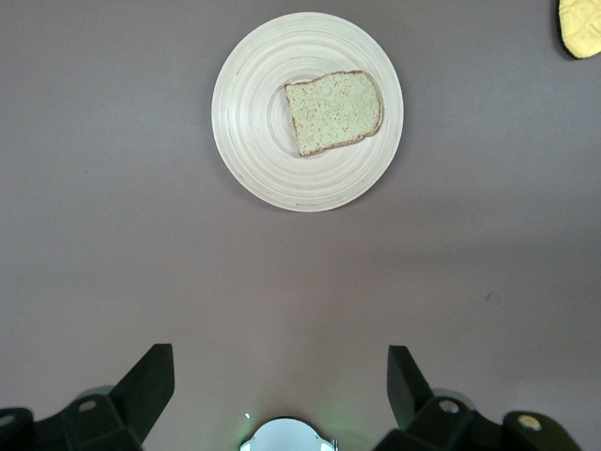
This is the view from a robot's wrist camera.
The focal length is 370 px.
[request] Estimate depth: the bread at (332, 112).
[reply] The camera is 57.6cm from the bread at (332, 112).
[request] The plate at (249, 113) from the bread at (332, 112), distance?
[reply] About 13.7cm.
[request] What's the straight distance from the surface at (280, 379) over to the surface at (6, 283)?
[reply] approx 55.3cm
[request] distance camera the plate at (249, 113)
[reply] Its depth is about 59.6cm.
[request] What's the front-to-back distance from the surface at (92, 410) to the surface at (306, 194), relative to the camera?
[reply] 50.3cm farther.
